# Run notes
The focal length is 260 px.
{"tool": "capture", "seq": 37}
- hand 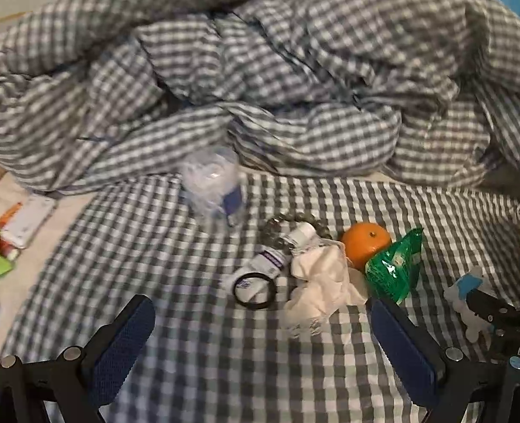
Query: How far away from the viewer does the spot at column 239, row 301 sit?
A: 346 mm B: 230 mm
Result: B
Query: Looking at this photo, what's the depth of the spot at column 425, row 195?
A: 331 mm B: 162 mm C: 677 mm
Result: A
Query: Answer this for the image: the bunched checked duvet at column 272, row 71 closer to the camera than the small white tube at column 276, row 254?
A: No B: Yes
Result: A
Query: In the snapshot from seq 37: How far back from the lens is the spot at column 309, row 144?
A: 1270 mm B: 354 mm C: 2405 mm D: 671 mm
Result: B
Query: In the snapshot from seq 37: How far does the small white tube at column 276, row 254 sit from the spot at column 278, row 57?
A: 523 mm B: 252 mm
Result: B
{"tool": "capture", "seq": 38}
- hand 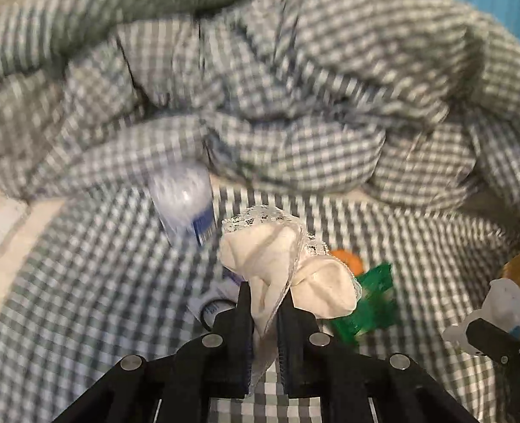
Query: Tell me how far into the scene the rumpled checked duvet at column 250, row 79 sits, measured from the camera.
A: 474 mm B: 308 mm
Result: B
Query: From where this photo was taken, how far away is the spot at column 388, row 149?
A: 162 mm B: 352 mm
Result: B
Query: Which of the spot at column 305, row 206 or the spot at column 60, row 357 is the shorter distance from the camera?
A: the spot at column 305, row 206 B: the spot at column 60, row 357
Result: B
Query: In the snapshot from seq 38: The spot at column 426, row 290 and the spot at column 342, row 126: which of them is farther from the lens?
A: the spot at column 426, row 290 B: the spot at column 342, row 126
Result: B
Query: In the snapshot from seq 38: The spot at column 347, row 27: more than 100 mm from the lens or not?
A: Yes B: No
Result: A
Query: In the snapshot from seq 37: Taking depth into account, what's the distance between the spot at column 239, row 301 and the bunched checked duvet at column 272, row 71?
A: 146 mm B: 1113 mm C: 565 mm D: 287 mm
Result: D
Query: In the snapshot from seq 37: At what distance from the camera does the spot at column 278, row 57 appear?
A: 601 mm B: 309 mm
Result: B
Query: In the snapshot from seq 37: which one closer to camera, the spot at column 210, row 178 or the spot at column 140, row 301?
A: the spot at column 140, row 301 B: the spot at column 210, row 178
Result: A
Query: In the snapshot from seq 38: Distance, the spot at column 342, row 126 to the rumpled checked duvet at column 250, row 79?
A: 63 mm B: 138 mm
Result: B
